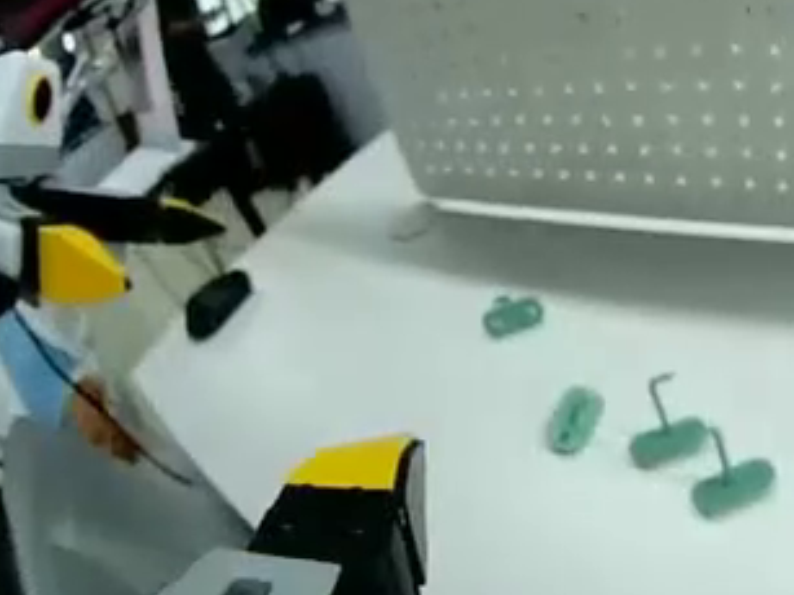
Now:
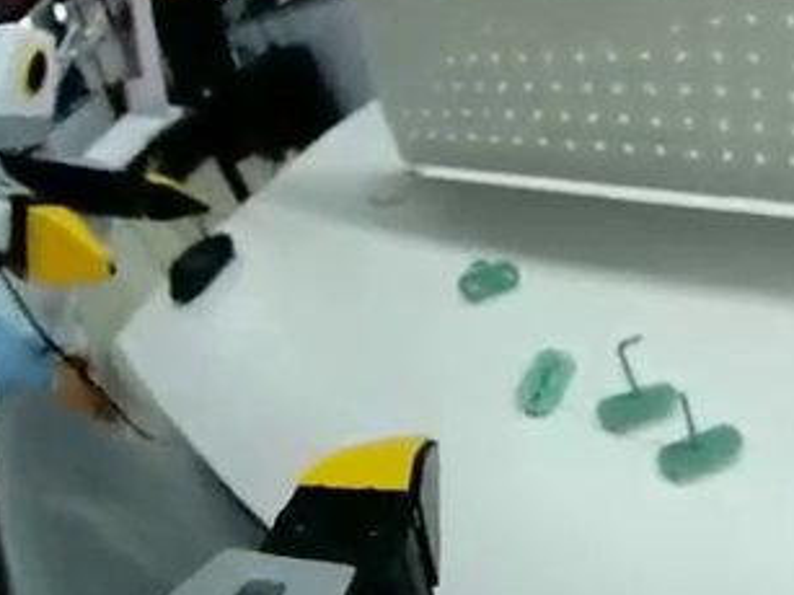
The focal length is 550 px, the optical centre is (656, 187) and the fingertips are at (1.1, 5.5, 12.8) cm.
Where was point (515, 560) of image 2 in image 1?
[541, 594]
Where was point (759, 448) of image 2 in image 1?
[791, 480]
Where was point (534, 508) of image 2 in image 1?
[564, 546]
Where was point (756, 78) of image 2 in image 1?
[776, 105]
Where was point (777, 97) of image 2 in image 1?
out of view
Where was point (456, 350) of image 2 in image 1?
[481, 388]
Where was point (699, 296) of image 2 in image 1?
[727, 328]
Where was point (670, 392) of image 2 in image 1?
[701, 428]
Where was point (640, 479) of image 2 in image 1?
[672, 516]
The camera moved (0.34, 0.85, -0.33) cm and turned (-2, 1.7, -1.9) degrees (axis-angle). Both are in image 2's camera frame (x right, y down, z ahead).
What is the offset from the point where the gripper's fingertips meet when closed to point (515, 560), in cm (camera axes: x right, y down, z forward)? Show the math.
In image 1: (541, 594)
Lens distortion: too large to triangulate
Depth ≈ 22.1 cm
Right of the camera ≈ -7.0 cm
Down from the camera ≈ 18.6 cm
Offset = (right, down, depth) - fingertips = (-7.0, 18.6, 22.1) - (1.1, 5.5, 12.8) = (-8.1, 13.1, 9.3) cm
Would closing now pinch that exact spot? no
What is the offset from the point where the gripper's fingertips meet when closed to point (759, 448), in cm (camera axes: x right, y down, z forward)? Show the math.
In image 1: (791, 480)
Lens distortion: too large to triangulate
Depth ≈ 26.2 cm
Right of the camera ≈ 5.4 cm
Down from the camera ≈ 13.8 cm
Offset = (right, down, depth) - fingertips = (5.4, 13.8, 26.2) - (1.1, 5.5, 12.8) = (4.3, 8.3, 13.4) cm
Would closing now pinch that exact spot? no
